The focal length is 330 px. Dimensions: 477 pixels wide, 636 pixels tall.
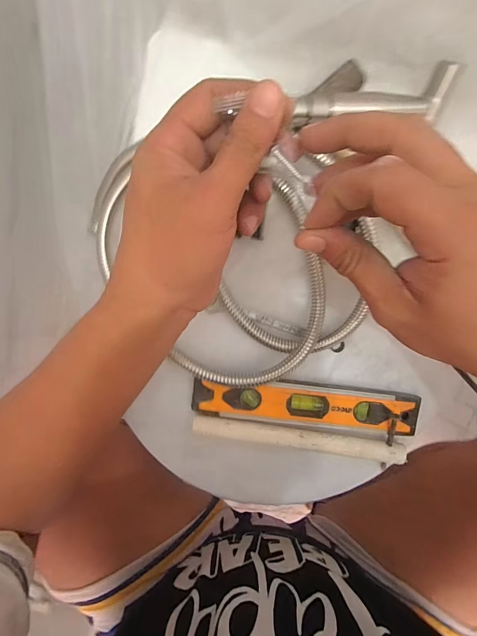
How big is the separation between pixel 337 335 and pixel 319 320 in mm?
23

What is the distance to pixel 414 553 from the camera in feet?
1.51

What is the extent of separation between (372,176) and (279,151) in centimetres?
5.9

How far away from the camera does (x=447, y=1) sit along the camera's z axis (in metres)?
0.23

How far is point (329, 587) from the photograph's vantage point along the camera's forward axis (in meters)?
0.27

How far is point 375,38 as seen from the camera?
0.26 meters

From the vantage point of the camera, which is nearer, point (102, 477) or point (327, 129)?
point (327, 129)

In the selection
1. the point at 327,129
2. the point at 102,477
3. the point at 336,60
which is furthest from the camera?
the point at 102,477

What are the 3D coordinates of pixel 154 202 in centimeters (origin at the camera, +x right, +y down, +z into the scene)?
(-4.1, -5.6, 15.9)

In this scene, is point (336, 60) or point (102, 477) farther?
point (102, 477)

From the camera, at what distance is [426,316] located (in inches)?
6.18

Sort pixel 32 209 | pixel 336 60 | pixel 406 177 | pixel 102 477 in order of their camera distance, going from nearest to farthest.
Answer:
pixel 406 177 → pixel 336 60 → pixel 102 477 → pixel 32 209

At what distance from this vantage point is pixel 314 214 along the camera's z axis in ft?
0.55

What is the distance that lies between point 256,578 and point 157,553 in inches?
7.48

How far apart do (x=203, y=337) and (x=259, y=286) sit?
73mm

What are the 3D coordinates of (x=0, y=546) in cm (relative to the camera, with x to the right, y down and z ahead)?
(-16.4, 15.8, 22.5)

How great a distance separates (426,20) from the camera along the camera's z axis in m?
0.25

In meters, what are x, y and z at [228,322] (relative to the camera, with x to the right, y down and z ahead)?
(-0.010, 0.004, 0.321)

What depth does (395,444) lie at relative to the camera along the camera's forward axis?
318 millimetres

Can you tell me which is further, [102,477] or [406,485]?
[406,485]

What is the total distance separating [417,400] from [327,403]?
8.9 centimetres

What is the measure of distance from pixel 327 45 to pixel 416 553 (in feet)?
2.00

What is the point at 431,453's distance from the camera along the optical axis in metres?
0.46
